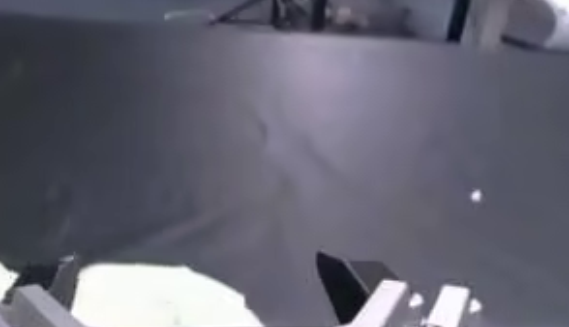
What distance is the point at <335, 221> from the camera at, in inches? 14.1
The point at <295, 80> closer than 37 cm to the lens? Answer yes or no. no
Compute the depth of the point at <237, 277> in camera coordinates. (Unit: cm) 31.4
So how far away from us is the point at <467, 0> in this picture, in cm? 228.1
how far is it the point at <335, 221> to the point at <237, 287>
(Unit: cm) 7.5
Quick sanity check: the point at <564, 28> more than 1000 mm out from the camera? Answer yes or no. yes
